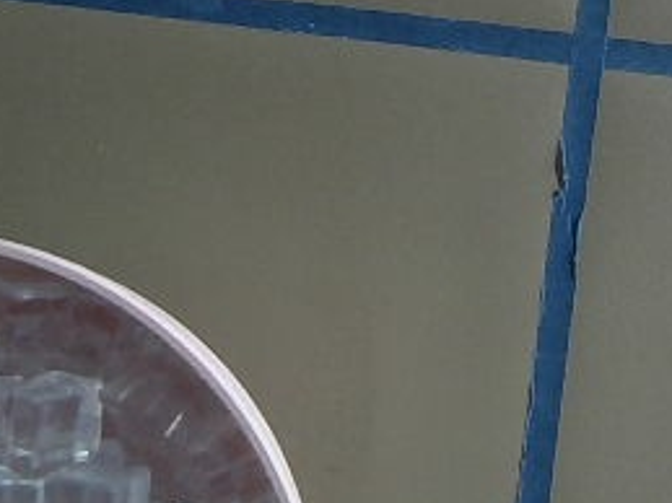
Measured from the camera, point (444,348) is 38.0 centimetres away.
The distance from point (141,429) to point (639,439) is 15.1 centimetres.
Taking depth into account, point (338,302) and point (444,348) are 3.7 centimetres apart.
From the lens, point (639,439) is about 37.4 centimetres away.
The camera is separated from point (434,353) by 38.0 centimetres.
Point (434,353) lies at a distance from point (559,94) of about 9.0 centimetres.
Along the camera's viewing axis, point (559,94) is 36.9 centimetres out.
